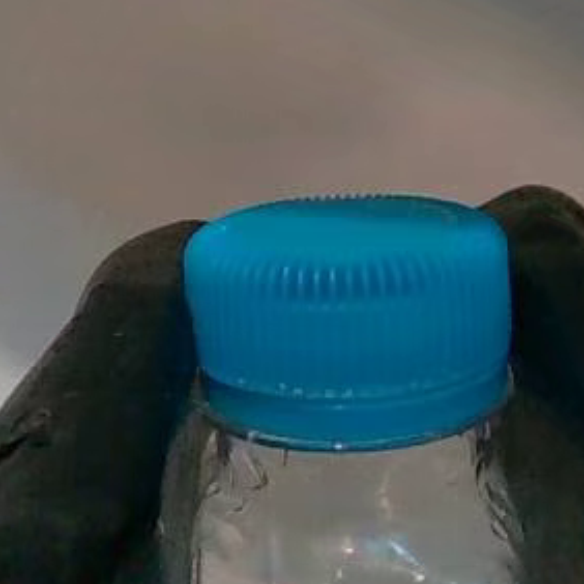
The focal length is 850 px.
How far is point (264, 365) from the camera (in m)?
0.073
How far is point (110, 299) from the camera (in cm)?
7.3
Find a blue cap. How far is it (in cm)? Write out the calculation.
Location: (346, 324)
Edges: (192, 333), (513, 314)
Size in pixels = sqrt((513 - 192)^2 + (333 - 314)^2) = 322 px
Physical size: about 2.9 cm
Depth = focal length * physical size / size in pixels = 850 * 2.9 / 322 = 7.7 cm
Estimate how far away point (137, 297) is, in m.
0.073
